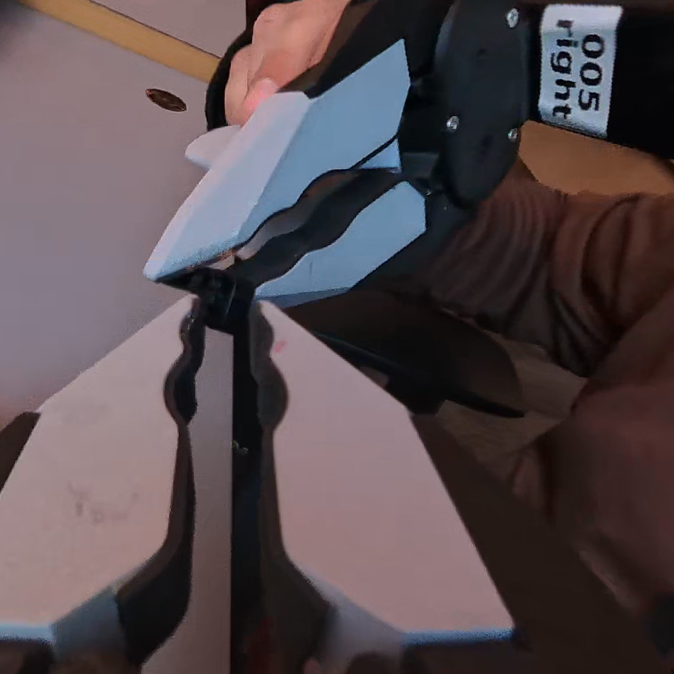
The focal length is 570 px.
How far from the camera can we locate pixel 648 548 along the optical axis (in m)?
0.272

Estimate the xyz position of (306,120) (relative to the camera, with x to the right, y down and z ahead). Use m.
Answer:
(-0.011, -0.059, 0.160)

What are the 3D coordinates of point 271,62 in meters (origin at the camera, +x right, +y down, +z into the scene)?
(-0.026, -0.097, 0.205)

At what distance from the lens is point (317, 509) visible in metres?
0.078

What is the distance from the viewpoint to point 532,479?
0.338m

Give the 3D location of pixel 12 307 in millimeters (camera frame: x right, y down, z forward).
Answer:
(-149, -14, 238)

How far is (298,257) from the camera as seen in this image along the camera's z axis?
0.565 feet

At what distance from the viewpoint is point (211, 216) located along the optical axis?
0.151 meters

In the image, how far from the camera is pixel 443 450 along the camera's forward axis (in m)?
0.092

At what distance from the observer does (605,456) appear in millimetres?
310

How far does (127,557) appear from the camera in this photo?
0.067 metres

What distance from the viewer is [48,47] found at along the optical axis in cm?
43.4
